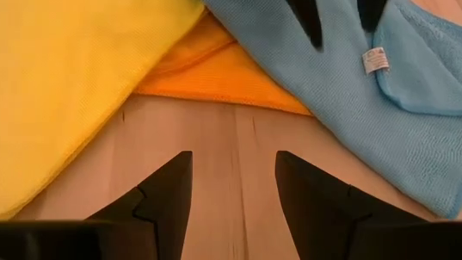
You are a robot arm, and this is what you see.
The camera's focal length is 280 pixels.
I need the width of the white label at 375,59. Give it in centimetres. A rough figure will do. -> Approx. 2 centimetres
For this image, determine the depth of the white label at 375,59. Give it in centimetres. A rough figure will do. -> Approx. 24 centimetres
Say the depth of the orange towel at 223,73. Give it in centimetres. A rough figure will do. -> Approx. 23 centimetres
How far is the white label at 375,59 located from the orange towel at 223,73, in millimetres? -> Approx. 131 millimetres
